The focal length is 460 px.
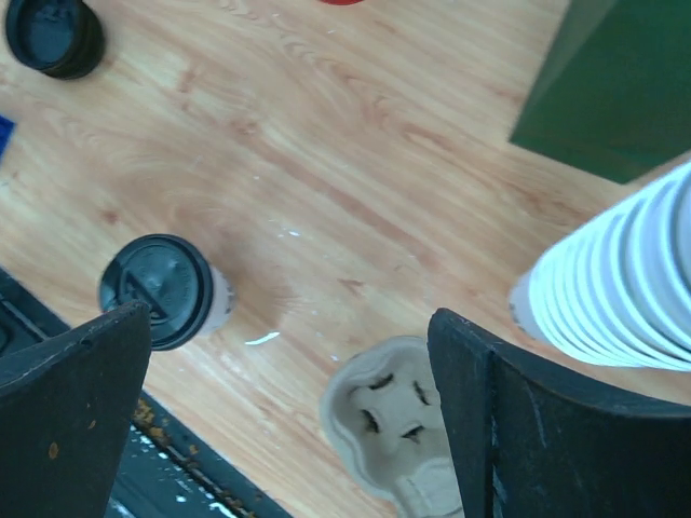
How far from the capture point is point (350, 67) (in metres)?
0.479

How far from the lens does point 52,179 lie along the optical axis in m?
0.482

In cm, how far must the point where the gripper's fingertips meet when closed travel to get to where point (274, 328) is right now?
30.3

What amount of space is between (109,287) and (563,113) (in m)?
0.376

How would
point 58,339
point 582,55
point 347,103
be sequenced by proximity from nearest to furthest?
1. point 58,339
2. point 582,55
3. point 347,103

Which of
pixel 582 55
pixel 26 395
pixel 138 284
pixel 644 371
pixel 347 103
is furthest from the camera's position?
pixel 347 103

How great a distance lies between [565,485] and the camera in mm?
71

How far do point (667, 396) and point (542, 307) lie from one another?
203 mm

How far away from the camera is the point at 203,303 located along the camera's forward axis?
1.106 ft

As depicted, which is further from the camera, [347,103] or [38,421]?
[347,103]

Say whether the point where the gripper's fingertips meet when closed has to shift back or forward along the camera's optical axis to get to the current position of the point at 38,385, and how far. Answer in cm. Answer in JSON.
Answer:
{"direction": "back", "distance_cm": 6.6}

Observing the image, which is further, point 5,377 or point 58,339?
point 58,339

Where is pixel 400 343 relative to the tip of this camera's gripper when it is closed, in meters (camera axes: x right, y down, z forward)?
(0.058, 0.045, 0.198)

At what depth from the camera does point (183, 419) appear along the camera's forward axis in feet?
1.427

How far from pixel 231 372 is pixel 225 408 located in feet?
0.111

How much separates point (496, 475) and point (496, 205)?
0.380 m

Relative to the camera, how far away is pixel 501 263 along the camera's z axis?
440 mm

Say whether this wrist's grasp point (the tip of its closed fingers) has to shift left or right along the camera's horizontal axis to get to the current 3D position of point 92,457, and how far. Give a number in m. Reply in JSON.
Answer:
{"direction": "left", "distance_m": 0.041}

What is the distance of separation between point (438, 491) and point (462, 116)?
0.335 meters

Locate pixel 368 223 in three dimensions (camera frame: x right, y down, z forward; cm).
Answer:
(2.1, -3.4, 45.3)

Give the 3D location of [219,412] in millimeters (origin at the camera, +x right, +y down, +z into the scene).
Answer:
(-121, 147, 434)

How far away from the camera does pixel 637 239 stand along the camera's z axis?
0.198m

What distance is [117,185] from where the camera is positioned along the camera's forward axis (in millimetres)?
476

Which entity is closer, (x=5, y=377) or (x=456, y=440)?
(x=5, y=377)

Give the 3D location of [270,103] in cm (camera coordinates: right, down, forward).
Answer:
(-7.9, -16.4, 47.9)

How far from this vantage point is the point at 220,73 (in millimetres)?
488

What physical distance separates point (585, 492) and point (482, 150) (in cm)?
42.4
